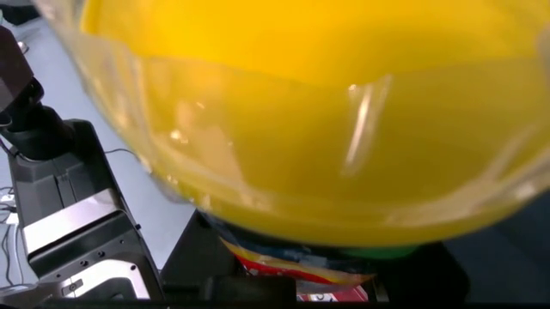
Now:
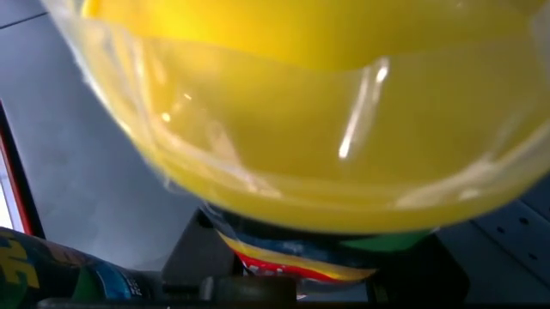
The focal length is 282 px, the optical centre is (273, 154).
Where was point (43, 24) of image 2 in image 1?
out of view
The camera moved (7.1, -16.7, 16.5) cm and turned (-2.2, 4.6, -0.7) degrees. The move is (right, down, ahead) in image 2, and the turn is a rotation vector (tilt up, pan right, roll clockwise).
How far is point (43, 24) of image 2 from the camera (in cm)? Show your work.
Match in image 1: out of view, so can't triangulate
Depth by eye ≈ 37.0 cm
